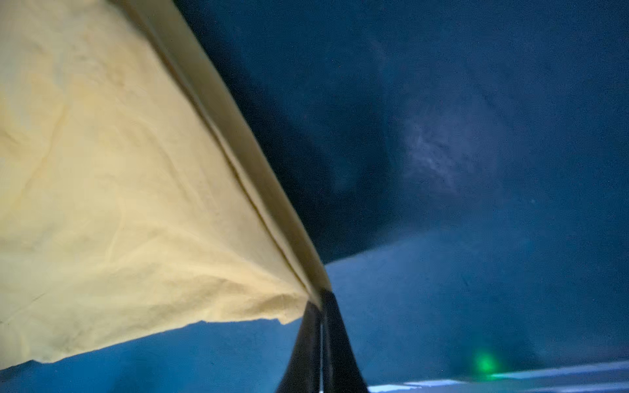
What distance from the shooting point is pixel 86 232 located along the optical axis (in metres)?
0.116

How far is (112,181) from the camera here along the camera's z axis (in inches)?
3.78

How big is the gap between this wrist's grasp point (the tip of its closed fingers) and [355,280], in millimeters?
27

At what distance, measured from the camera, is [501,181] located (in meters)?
0.076

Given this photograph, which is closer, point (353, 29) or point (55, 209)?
point (353, 29)

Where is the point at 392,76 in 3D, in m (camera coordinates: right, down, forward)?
(0.024, -0.031, 0.067)

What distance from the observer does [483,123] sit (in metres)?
0.069

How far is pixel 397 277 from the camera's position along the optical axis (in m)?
0.104

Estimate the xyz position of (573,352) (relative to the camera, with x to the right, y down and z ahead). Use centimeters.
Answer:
(12.8, 7.7, 10.9)

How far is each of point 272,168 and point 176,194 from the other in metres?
0.043

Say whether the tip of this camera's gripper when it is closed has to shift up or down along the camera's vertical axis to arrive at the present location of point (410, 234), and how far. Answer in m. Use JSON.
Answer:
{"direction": "up", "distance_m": 0.031}

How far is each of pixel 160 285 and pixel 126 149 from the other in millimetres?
85

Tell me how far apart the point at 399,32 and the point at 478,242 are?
0.260 feet

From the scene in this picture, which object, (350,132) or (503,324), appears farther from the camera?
(503,324)

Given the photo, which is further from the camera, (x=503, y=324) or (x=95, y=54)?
(x=503, y=324)

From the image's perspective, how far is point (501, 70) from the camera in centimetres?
6.2

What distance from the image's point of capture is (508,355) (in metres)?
0.117

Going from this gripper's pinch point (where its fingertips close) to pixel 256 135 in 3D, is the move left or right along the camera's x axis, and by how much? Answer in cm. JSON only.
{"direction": "left", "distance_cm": 2.1}

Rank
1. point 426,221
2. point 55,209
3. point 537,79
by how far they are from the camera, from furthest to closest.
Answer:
point 55,209, point 426,221, point 537,79

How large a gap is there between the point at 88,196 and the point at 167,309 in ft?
0.259

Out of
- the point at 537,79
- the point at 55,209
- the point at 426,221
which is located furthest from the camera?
the point at 55,209

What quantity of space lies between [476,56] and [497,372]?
16.0cm

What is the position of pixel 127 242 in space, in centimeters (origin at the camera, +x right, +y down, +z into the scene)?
(-9.8, 2.8, 11.6)

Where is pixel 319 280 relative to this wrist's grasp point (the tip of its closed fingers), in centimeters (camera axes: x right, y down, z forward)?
(0.3, -1.2, 0.0)

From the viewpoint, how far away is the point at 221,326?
0.149m

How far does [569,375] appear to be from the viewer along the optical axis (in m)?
0.118
